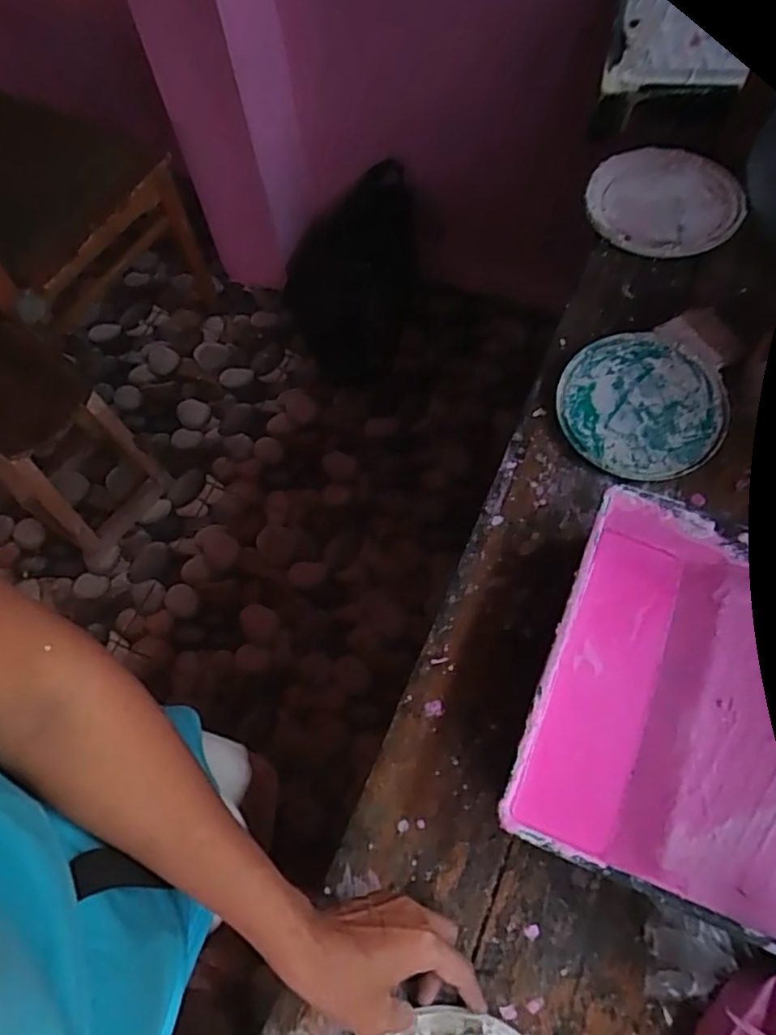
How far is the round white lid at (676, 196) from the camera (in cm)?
75.1
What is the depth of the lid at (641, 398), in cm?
62.0
